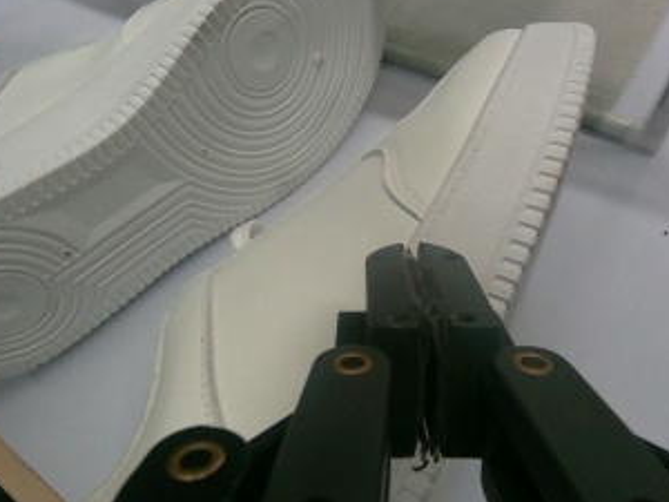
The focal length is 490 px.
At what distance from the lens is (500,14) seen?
327 mm

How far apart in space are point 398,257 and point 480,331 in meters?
0.033

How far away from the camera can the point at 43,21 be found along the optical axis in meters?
0.418

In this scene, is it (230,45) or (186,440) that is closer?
(186,440)

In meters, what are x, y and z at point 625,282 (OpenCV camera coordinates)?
(0.135, 0.014, 0.214)

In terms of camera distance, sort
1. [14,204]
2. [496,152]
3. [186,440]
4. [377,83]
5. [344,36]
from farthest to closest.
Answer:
[377,83] → [344,36] → [14,204] → [496,152] → [186,440]

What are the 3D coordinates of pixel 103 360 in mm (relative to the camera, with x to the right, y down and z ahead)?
(-110, 53, 240)

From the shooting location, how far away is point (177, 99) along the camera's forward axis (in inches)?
8.11

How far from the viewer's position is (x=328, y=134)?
10.66 inches

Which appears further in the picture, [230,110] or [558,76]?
[230,110]

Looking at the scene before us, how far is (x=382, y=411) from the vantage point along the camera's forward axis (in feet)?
0.202

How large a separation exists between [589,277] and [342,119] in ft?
0.503

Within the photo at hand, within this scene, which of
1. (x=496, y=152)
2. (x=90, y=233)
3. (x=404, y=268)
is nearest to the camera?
(x=404, y=268)

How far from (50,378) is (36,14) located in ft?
1.112

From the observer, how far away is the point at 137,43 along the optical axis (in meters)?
0.209

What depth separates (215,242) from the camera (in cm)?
26.6

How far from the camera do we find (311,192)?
10.76 inches

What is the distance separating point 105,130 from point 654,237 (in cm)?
24.9

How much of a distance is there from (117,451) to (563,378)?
0.207 metres

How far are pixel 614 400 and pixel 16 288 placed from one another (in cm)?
24.8

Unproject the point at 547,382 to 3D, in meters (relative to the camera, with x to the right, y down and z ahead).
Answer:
(0.030, 0.018, 0.065)

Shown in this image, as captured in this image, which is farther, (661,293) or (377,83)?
(377,83)

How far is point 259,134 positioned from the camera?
0.786ft
